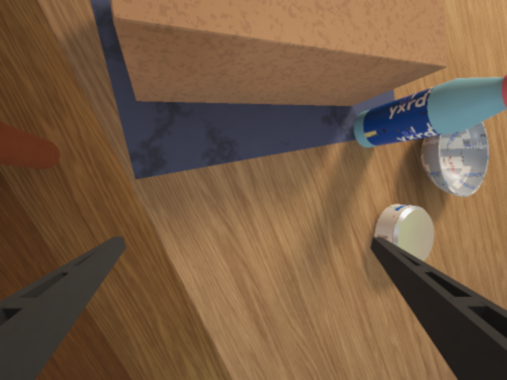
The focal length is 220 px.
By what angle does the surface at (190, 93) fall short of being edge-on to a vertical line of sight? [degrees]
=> 0
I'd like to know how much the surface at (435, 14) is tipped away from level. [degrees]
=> 0
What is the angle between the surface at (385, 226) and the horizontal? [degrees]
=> 90
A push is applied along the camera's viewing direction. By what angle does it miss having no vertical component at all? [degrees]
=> 67
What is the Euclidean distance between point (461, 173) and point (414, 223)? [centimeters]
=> 15.8
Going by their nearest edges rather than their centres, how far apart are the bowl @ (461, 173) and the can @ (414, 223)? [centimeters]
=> 4.4
